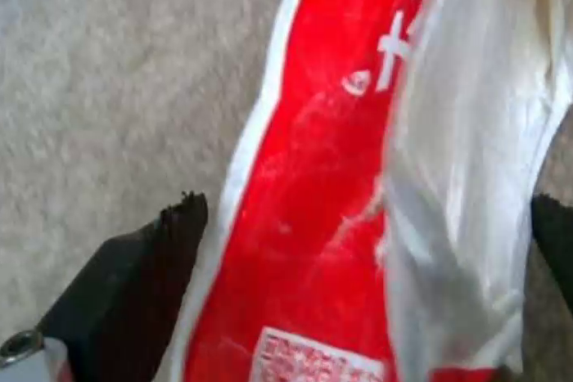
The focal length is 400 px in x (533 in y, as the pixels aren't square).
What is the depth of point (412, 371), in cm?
8.9
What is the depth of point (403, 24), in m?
0.106
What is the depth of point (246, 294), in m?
0.103
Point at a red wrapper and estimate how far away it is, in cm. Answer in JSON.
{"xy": [313, 242], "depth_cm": 10.1}
